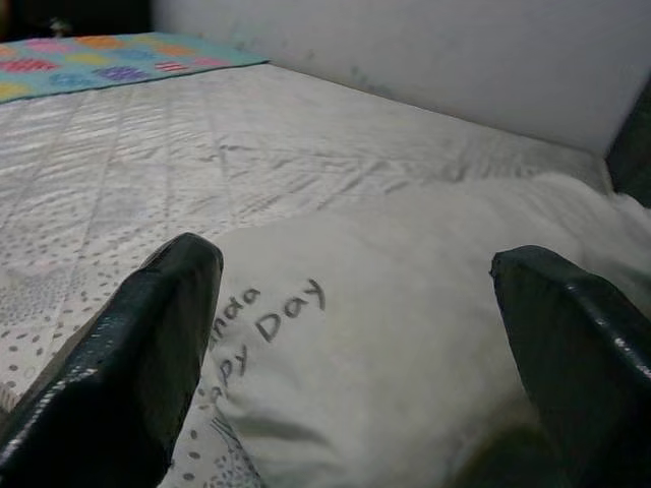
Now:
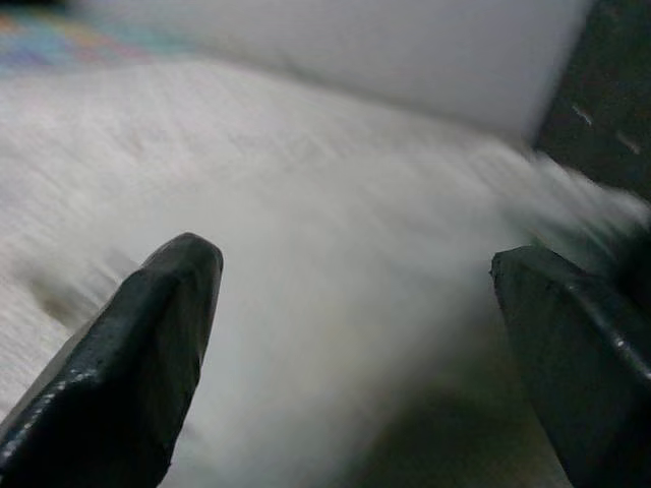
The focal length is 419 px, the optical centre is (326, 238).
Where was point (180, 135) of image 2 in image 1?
[257, 148]
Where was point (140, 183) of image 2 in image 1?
[226, 195]
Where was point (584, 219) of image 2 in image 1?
out of view
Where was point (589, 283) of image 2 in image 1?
on the gripper
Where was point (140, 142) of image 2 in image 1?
[223, 155]
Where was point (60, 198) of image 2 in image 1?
[162, 208]
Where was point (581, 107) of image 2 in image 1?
out of view
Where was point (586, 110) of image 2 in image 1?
out of view
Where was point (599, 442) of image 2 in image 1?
on the gripper
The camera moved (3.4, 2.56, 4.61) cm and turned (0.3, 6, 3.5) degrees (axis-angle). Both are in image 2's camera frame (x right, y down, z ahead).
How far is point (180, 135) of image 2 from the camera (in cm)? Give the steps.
Match in image 1: (257, 148)
Lens distortion: small
Without the rotation = (257, 148) rotated by (-0.3, -6, -3.5) degrees = (206, 154)
Shift in x = 206 - 180 = 26 px
Pixels from centre = 206 - 326 = -120 px
Depth = (focal length · move right - pixels from centre · move ahead) / shift = (419 · 3.4 - (-120) · 4.61) / 26 = (1424.6 - (-553.2)) / 26 = 1977.8 / 26 = 76.1 cm
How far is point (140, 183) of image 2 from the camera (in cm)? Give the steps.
Match in image 1: (226, 195)
Lens distortion: small
Without the rotation = (226, 195) rotated by (-0.3, -6, -3.5) degrees = (176, 204)
Shift in x = 176 - 140 = 36 px
Pixels from centre = 176 - 326 = -150 px
Depth = (focal length · move right - pixels from centre · move ahead) / shift = (419 · 3.4 - (-150) · 4.61) / 36 = (1424.6 - (-691.5)) / 36 = 2116.1 / 36 = 58.8 cm
